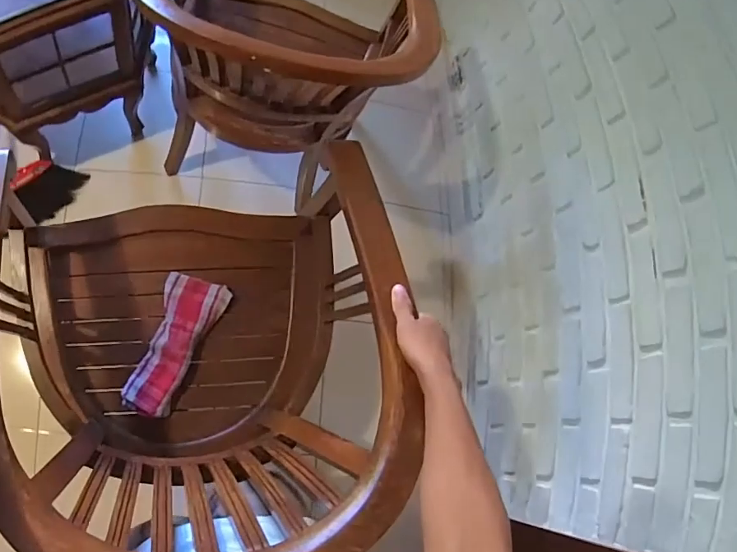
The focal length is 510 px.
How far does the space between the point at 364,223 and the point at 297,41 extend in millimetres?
631

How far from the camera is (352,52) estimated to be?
3.749ft

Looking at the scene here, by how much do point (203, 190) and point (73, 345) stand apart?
708 millimetres

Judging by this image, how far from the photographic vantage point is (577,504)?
0.939m

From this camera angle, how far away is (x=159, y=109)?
137.8 centimetres

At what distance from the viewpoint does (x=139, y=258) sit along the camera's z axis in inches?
32.94

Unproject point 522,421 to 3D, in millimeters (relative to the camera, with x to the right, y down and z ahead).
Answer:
(397, 334, 1173)

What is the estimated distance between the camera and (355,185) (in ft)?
2.395

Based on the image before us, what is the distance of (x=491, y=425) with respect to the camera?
4.207ft

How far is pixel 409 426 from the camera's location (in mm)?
580

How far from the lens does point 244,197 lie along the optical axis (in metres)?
1.394

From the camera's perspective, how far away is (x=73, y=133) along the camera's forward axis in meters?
1.300

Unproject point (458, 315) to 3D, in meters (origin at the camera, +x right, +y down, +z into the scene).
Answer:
(0.278, 0.111, 1.519)

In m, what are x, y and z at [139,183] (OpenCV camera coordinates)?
(-0.633, -0.279, 1.320)
